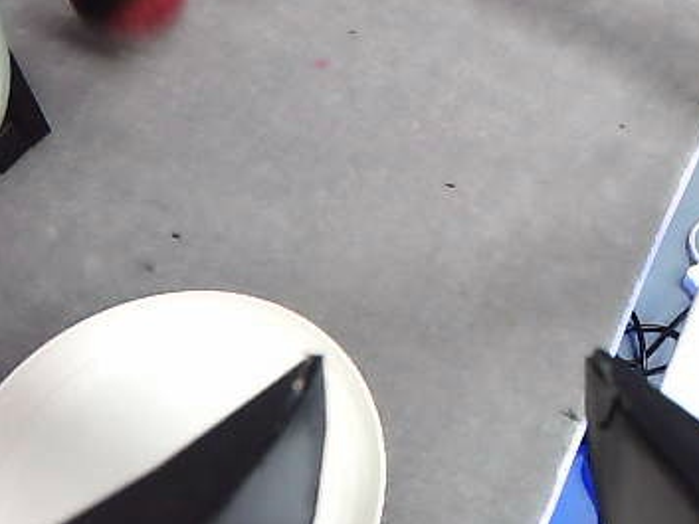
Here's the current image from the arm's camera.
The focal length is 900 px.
Question: What's the range from the camera to the spot at pixel (408, 254), in inches?
Answer: The z-distance from the camera to the spot at pixel (408, 254) is 20.8 inches.

Question: Measure how far the spot at pixel (137, 329) and the spot at pixel (22, 388) are from each other. Use inches.
Answer: A straight line from the spot at pixel (137, 329) to the spot at pixel (22, 388) would be 2.3 inches long.

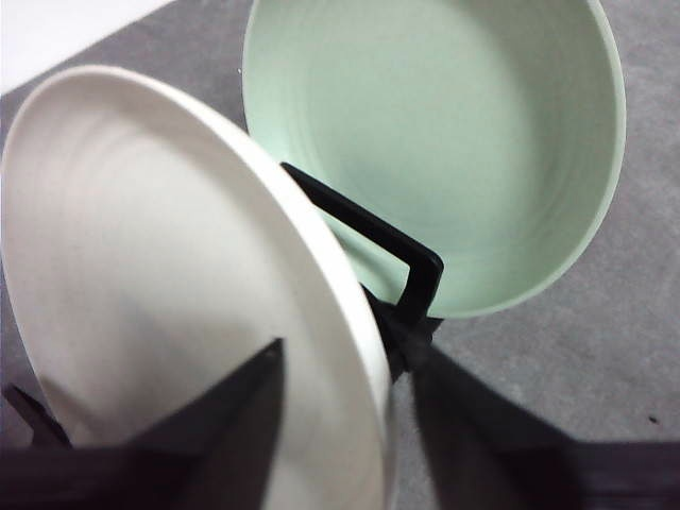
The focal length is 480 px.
Question: What's the range from the camera to the pale green plate at pixel (446, 139), in inches?
Answer: The z-distance from the camera to the pale green plate at pixel (446, 139) is 9.3 inches.

Question: Measure how far the pale green plate at pixel (446, 139) and the spot at pixel (300, 105) are from each other. Use inches.
Answer: A straight line from the pale green plate at pixel (446, 139) to the spot at pixel (300, 105) would be 3.6 inches long.

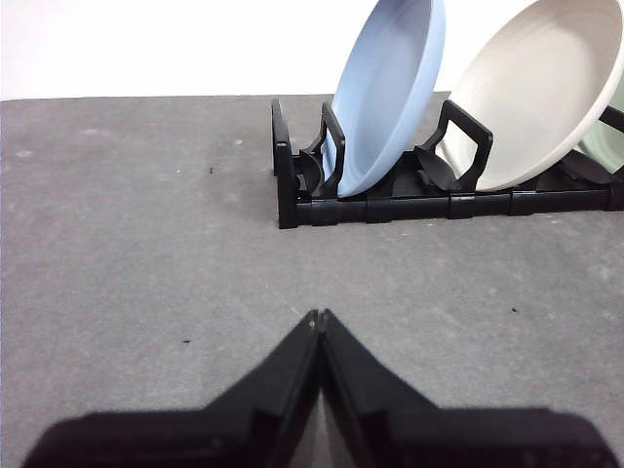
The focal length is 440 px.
Question: What's the range from the camera to the rack at pixel (390, 200), in inches?
Answer: The z-distance from the camera to the rack at pixel (390, 200) is 15.2 inches.

Question: Measure how far the spot at pixel (92, 163) and the rack at pixel (390, 200) are from each other. Use inches.
Answer: A straight line from the spot at pixel (92, 163) to the rack at pixel (390, 200) would be 12.5 inches long.

